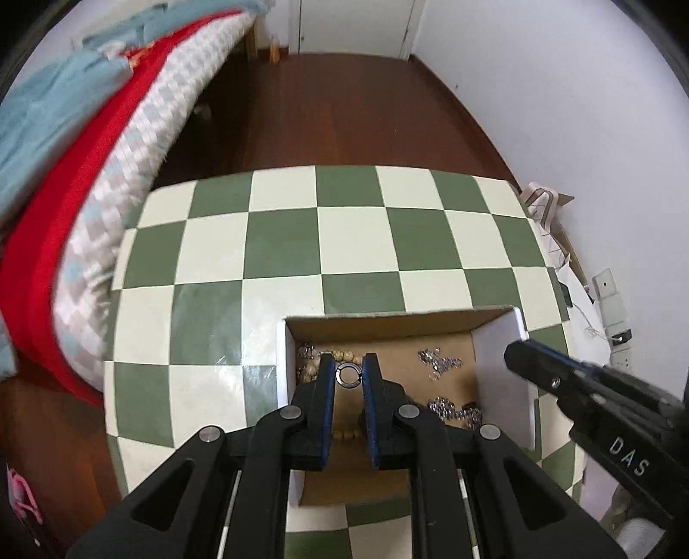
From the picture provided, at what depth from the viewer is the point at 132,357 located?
0.182 m

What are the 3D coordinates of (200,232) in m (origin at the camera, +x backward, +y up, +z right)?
(-0.235, 0.060, -0.149)

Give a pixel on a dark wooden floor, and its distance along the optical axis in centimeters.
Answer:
(345, 112), 98.9 centimeters

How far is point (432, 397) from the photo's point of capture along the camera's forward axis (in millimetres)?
204

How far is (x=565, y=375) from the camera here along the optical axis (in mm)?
88

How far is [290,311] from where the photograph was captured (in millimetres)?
219

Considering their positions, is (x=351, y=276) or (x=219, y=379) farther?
(x=351, y=276)

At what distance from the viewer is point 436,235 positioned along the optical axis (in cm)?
26.5

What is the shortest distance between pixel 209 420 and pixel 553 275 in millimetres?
418

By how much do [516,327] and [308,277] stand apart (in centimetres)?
17.6

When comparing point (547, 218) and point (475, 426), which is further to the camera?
point (547, 218)

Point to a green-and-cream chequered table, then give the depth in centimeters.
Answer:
(302, 241), 24.3 centimeters

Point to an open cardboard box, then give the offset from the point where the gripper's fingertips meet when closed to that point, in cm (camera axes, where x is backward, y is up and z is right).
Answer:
(502, 374), offset (-4.9, -3.2, 12.6)

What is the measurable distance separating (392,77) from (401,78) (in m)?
0.053

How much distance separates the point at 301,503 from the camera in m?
0.113

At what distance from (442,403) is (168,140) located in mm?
564

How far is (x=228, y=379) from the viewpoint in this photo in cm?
19.1

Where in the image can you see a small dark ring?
(349, 374)

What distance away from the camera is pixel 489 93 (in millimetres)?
827

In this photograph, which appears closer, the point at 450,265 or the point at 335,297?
the point at 335,297

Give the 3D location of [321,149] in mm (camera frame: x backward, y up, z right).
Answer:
(-874, 527, -94)
